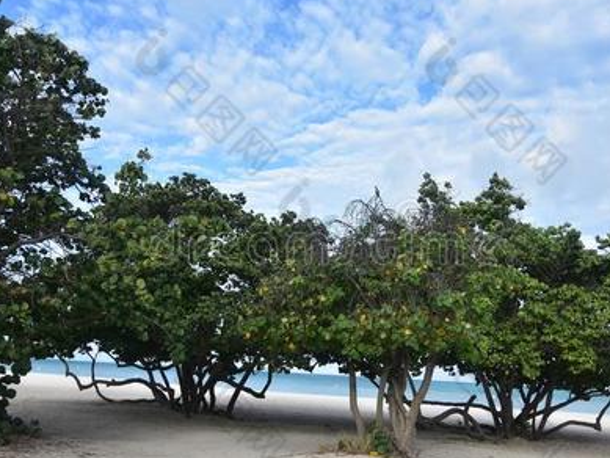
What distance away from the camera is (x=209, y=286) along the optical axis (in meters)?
13.5

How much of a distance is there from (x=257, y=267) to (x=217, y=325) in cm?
133

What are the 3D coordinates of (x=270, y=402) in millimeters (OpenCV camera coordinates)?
(-1375, 6976, 27779)

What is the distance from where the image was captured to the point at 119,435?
1213 cm

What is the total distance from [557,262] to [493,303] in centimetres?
545

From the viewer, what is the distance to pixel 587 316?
12.5m

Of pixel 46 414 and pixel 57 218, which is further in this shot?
pixel 46 414

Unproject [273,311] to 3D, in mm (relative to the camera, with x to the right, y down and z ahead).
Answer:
(-450, 1199, 10061)

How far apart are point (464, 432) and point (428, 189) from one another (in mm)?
5722

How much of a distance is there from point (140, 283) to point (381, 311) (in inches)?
129

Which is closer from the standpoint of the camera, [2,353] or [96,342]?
[2,353]

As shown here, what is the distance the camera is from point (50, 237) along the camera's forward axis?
10223 mm

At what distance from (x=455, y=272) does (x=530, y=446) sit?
699 cm

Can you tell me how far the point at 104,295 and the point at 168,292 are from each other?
176 cm

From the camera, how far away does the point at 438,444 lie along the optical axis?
43.9 feet

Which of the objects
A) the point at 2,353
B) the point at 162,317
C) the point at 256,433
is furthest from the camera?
the point at 256,433

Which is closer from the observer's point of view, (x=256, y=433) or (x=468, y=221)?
(x=468, y=221)

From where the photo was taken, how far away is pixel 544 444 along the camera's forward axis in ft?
48.9

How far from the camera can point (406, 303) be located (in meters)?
9.28

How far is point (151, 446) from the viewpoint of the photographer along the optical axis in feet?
36.1

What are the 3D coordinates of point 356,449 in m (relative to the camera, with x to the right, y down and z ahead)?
(0.74, 3.16, 9.81)

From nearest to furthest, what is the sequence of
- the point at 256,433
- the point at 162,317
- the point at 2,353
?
the point at 2,353
the point at 162,317
the point at 256,433

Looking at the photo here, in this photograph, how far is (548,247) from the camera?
45.5 feet
